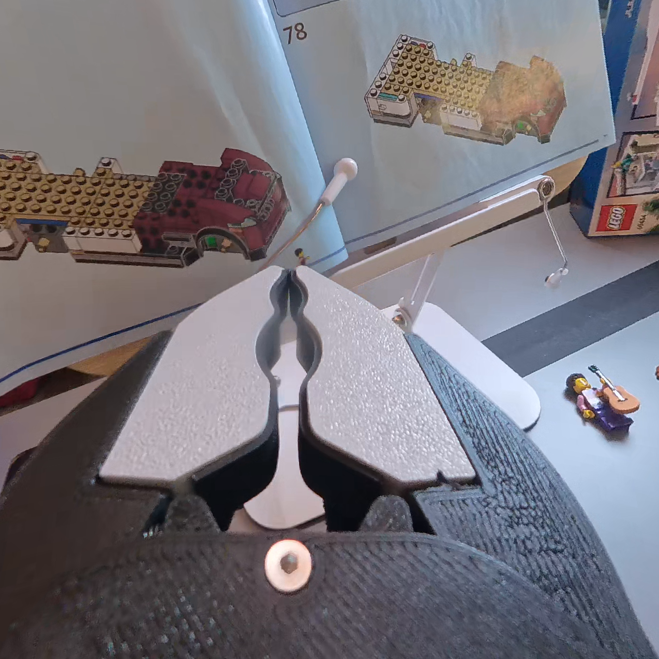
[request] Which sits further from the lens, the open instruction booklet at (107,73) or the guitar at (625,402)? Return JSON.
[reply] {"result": "guitar"}
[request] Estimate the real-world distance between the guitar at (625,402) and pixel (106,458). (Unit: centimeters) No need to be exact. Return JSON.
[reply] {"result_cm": 31}
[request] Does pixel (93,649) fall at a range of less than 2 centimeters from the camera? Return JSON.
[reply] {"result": false}
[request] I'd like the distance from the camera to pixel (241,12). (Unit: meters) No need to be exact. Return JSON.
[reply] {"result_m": 0.13}
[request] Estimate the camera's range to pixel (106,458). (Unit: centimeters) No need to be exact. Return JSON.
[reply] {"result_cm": 7}
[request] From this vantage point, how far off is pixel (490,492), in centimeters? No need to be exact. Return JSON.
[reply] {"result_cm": 7}
